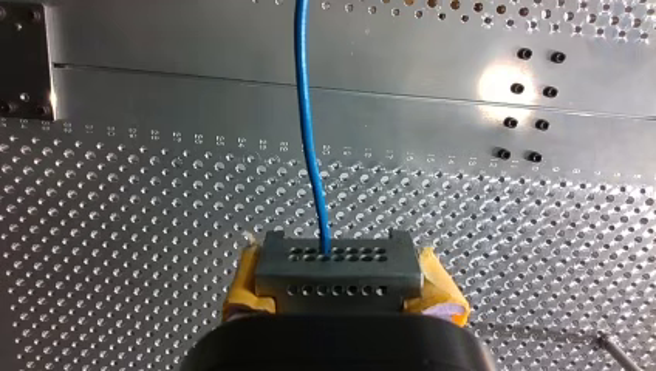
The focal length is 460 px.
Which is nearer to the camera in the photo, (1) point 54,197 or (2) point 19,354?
(1) point 54,197

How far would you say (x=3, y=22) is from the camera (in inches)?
15.77

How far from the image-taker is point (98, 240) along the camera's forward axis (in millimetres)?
465

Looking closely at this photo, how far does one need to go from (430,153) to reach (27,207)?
15.49 inches

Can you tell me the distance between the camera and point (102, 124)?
431 mm

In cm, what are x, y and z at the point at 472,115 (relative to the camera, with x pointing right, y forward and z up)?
(13.2, 43.1, 7.7)

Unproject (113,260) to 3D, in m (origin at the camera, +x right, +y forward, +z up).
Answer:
(-0.218, 0.472, -0.063)

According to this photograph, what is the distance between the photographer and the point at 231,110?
0.428 metres

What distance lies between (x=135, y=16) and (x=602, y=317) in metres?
0.547

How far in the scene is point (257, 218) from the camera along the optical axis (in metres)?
0.460

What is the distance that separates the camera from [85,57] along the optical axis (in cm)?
41.3

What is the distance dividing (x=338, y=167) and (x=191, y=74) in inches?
6.20

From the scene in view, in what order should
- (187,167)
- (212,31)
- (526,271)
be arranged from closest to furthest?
1. (212,31)
2. (187,167)
3. (526,271)

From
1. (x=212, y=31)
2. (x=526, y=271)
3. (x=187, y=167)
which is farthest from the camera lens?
(x=526, y=271)

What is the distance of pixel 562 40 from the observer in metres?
0.412

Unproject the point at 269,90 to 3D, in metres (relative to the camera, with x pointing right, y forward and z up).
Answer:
(-0.054, 0.422, 0.098)

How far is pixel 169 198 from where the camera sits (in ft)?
1.486

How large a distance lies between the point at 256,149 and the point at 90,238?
19.1cm

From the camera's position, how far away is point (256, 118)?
430 mm

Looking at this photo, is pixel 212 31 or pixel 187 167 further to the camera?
pixel 187 167

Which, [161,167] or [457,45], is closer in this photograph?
[457,45]

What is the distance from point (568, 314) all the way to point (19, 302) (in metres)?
0.577

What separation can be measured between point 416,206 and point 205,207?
208mm
